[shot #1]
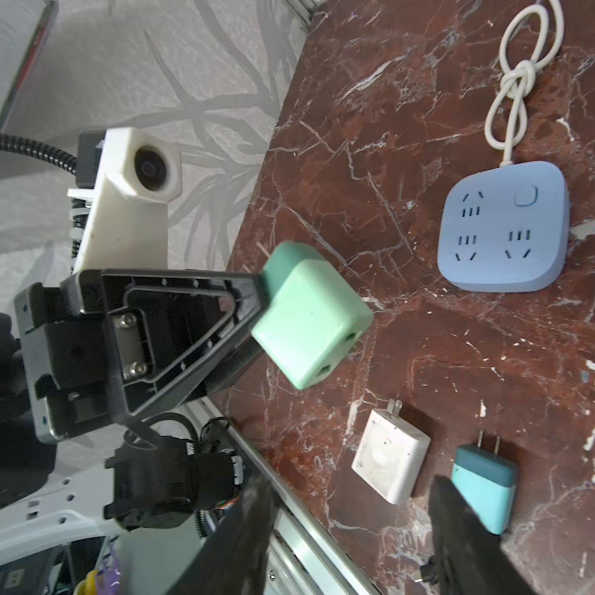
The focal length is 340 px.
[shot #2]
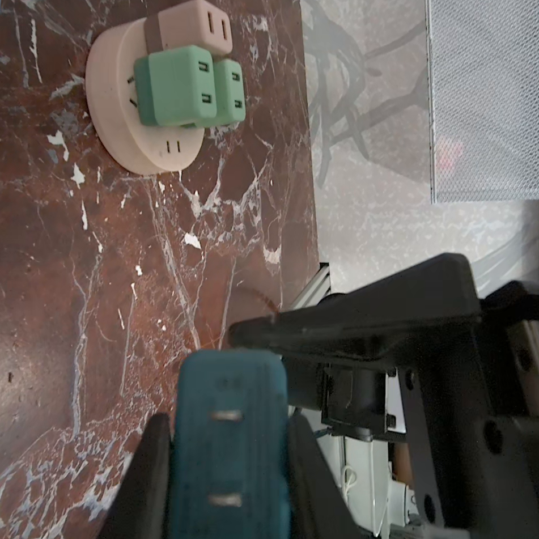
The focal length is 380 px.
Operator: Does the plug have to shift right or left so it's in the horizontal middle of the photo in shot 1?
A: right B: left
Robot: B
